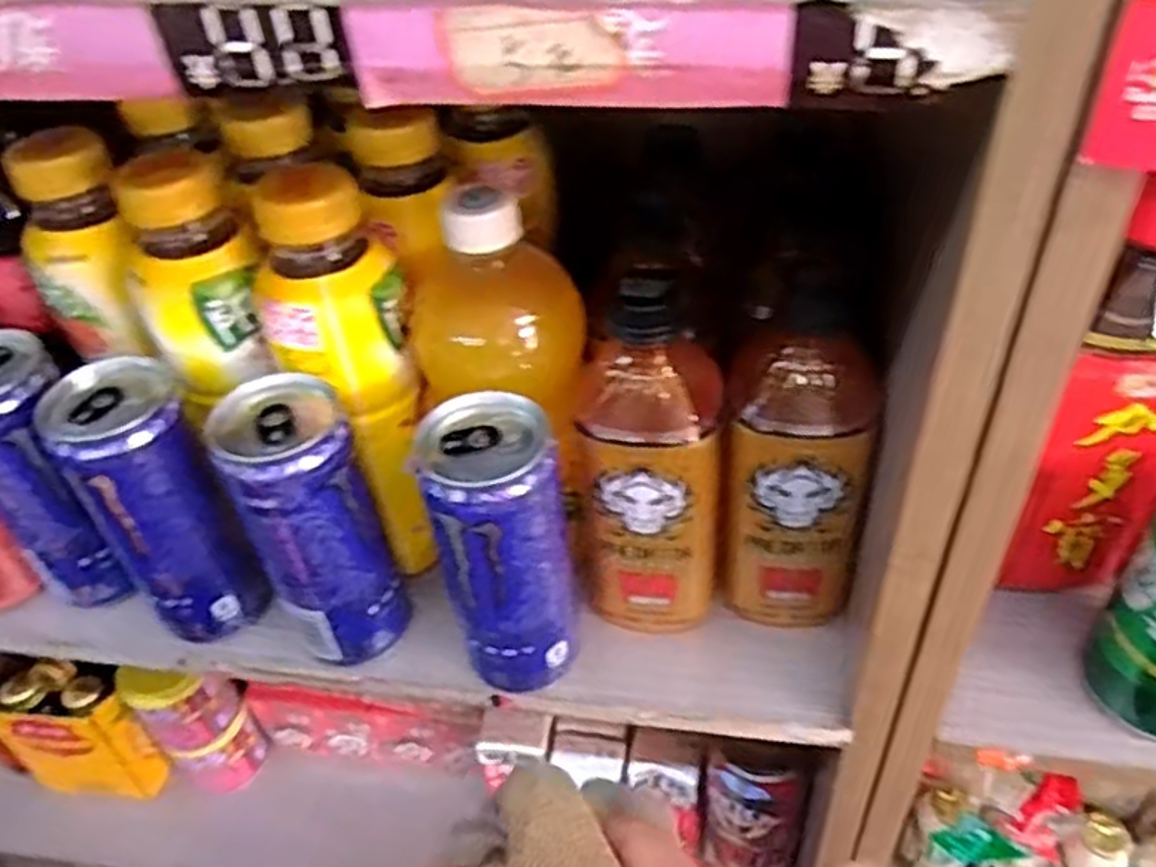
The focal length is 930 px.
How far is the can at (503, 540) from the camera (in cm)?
41.5
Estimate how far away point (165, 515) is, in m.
0.417
